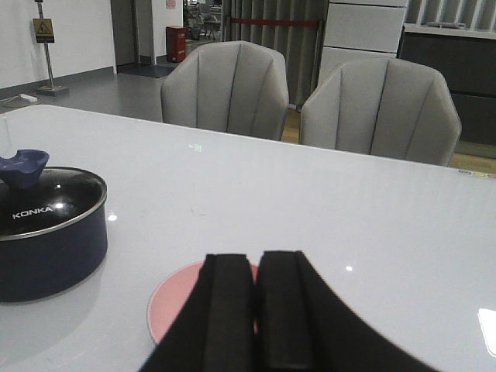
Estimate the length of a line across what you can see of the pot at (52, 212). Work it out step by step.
Actual size ≈ 15.2 cm
Edges: (53, 167), (53, 294)
Size in the image = 294 - 167 = 127 px
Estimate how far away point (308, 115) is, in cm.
127.8
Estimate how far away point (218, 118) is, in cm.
151.1
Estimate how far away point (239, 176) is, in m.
0.751
